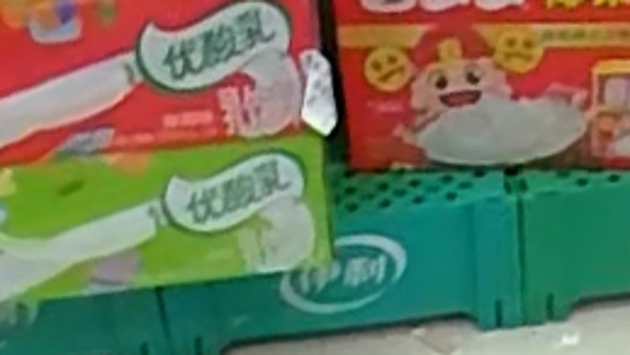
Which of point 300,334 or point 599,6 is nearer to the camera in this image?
point 599,6

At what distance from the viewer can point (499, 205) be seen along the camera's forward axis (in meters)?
1.01

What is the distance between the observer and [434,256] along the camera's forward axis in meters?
1.02

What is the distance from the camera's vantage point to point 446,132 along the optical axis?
1.02 meters

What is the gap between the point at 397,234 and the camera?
1020 mm

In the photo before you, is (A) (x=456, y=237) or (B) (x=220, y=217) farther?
(A) (x=456, y=237)

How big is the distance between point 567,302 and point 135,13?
427 mm

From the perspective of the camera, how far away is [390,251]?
3.326ft

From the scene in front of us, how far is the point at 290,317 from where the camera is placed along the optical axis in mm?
1049

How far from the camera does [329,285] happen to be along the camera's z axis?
1.02 m

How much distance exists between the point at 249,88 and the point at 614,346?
0.35m

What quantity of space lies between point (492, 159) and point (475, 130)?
0.03 metres

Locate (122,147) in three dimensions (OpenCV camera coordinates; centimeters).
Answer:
(-12.3, -2.0, 90.2)

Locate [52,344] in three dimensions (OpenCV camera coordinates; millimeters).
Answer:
(-196, 126, 1055)

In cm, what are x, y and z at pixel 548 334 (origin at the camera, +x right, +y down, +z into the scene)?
(18.3, 12.3, 105.3)

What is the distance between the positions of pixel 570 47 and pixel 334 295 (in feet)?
0.84

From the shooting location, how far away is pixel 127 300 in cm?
102.1

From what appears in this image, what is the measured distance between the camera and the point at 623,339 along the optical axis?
3.350ft

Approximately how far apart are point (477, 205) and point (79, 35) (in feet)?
1.05

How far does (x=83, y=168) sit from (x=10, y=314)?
0.584ft

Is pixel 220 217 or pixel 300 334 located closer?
pixel 220 217

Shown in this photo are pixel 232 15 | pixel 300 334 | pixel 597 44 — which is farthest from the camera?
pixel 300 334

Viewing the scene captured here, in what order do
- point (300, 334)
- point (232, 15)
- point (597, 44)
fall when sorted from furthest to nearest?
1. point (300, 334)
2. point (597, 44)
3. point (232, 15)
